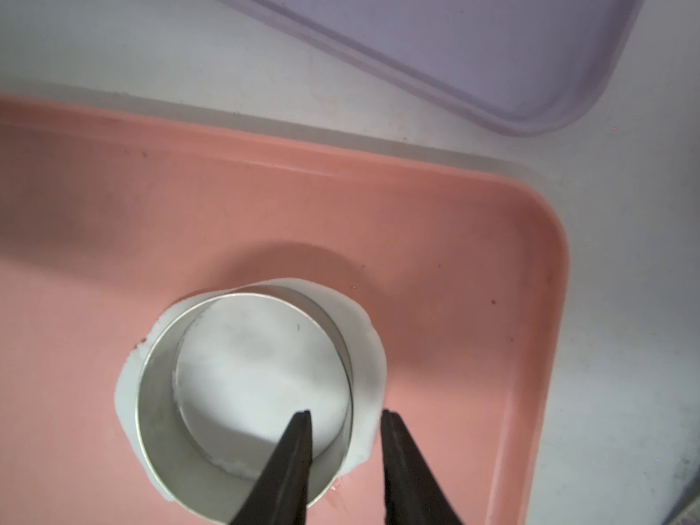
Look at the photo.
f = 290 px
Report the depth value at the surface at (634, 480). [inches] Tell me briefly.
The surface at (634, 480) is at a depth of 5.8 in.
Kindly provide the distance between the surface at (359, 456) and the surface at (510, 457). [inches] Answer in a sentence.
The direct distance between the surface at (359, 456) and the surface at (510, 457) works out to 2.9 in.
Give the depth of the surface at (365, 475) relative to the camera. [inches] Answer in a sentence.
Relative to the camera, the surface at (365, 475) sits at a depth of 5.6 in.
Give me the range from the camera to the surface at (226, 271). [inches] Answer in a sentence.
The distance between the lens and the surface at (226, 271) is 5.3 in.
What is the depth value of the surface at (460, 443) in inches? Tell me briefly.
The surface at (460, 443) sits 5.6 in from the camera.
